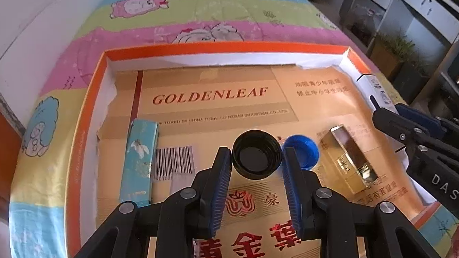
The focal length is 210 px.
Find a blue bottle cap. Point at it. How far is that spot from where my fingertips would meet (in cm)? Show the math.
Where the fingertips would meet: at (257, 153), depth: about 13.1 cm
Blue bottle cap: at (304, 150), depth: about 16.6 cm
Ahead = object depth - fingertip depth = 16.6 - 13.1 = 3.5 cm
Right of the fingertips: about 3.9 cm
Down from the fingertips: about 0.7 cm
Total distance = sqrt(ahead^2 + right^2 + down^2) = sqrt(3.5^2 + 3.9^2 + 0.7^2) = 5.3 cm
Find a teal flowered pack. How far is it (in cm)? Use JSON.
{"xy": [140, 158], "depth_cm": 12.6}
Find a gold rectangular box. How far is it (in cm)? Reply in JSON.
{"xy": [349, 160], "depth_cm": 15.7}
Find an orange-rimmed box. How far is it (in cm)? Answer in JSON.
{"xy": [92, 104], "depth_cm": 13.6}
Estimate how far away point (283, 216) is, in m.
0.133
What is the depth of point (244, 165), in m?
0.118
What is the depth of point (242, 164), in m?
0.119
